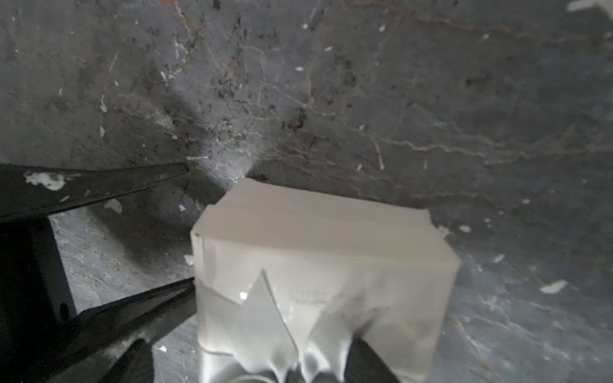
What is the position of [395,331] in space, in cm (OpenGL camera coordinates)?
(2.4, -3.6, -9.6)

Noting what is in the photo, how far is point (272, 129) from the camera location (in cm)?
12.4

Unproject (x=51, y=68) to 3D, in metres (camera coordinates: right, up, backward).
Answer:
(-0.128, 0.058, -0.138)

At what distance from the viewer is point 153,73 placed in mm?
127

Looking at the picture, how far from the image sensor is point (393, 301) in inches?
3.69

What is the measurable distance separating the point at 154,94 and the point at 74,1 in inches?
2.11

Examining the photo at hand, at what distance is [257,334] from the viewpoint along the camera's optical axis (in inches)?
3.77

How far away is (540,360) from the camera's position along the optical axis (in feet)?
0.438

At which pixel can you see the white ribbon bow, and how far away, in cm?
[268, 330], 9.5 cm

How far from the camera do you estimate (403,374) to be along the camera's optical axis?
10.0 cm

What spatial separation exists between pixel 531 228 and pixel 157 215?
0.500ft

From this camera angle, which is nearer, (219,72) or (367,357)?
(367,357)

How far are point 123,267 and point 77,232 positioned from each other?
0.036 m

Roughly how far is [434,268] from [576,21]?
0.237 ft

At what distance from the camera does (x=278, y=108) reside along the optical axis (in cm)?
12.1

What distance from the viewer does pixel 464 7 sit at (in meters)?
0.099

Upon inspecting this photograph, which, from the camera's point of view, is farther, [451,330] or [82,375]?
[451,330]

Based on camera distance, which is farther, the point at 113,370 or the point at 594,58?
the point at 594,58
